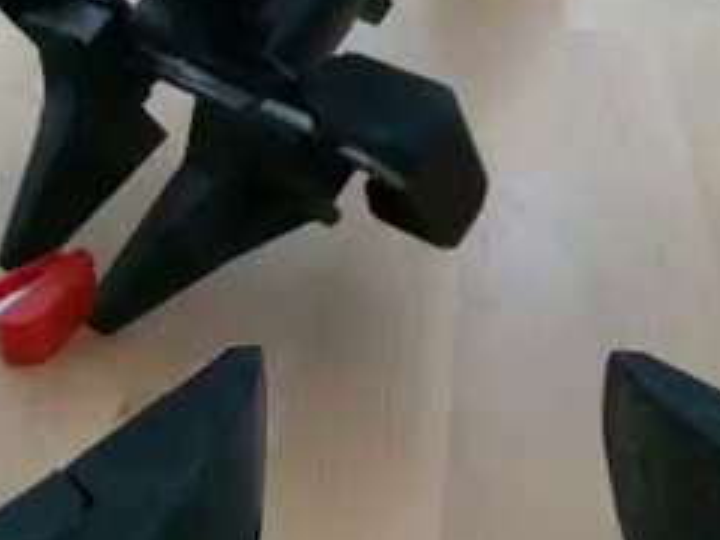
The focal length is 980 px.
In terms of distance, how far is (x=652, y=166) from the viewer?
0.398 m

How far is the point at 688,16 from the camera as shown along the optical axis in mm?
517

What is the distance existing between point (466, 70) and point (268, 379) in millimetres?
216

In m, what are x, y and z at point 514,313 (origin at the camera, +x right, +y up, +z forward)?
(0.051, -0.014, 0.323)

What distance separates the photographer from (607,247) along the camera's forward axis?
35.5 cm

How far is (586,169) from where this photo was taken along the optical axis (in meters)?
0.394

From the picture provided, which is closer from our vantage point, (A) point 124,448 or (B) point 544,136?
(A) point 124,448

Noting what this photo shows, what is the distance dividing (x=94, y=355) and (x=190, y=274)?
0.130 ft

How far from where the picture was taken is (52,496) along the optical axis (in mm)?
70

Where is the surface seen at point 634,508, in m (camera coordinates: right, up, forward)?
(0.027, -0.024, 0.098)

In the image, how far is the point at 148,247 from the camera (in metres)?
0.281

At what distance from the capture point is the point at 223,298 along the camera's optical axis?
316mm

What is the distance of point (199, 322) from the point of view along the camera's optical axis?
1.007ft

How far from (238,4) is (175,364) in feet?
0.357

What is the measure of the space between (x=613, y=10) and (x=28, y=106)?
0.307 meters

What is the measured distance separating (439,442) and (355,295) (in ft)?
0.215

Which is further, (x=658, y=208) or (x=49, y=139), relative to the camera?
(x=658, y=208)

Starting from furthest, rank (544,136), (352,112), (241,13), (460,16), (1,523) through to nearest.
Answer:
(460,16) > (544,136) > (241,13) > (352,112) > (1,523)

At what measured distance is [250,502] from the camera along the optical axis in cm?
9.6

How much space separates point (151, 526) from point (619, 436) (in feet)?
0.179

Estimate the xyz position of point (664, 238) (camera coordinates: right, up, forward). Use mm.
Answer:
(114, 12, 363)

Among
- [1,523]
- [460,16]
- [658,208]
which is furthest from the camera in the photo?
[460,16]

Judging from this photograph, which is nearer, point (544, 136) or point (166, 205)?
point (166, 205)
